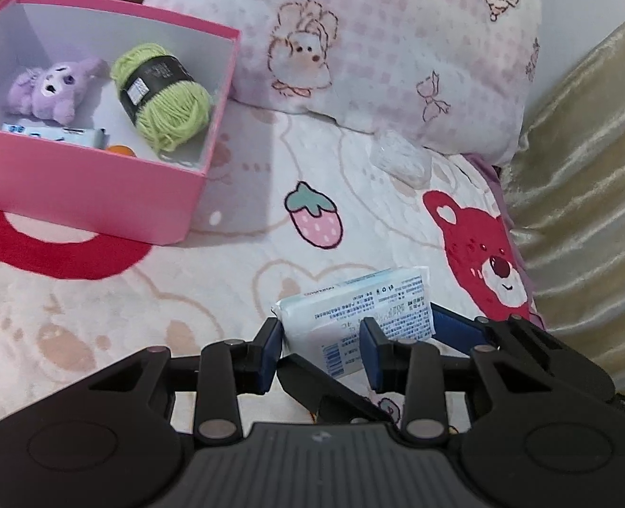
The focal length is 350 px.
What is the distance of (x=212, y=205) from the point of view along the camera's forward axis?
0.337 meters

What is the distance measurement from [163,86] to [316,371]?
0.950 ft

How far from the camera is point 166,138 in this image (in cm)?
29.9

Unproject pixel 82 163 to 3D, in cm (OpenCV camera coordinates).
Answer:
(-15.1, -5.8, 19.1)

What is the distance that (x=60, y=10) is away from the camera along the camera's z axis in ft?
0.777

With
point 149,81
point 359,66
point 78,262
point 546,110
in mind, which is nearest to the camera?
point 78,262

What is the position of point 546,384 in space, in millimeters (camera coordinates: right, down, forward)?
(57, 33, 69)

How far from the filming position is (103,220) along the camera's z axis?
0.254m

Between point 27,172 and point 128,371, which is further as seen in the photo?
point 27,172

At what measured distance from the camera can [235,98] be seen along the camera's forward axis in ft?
1.319

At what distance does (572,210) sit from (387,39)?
2.220 ft

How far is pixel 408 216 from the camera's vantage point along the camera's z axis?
45.3 cm

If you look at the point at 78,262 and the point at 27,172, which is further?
the point at 78,262

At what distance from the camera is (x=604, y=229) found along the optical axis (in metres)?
0.588

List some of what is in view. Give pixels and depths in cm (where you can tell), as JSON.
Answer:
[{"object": "cartoon bedspread", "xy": [77, 307], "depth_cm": 23.1}, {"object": "purple plush", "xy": [48, 92], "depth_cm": 25.4}, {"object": "pink box", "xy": [77, 187], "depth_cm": 21.3}, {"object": "small clear-wrapped pack", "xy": [403, 159]}, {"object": "pink checked pillow", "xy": [386, 45], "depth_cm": 41.3}, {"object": "white wipes packet", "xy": [353, 311], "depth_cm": 16.0}]

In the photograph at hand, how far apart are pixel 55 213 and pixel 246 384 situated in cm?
24.7

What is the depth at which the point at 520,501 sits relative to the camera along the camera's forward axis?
0.125 feet

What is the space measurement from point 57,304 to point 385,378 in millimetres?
252
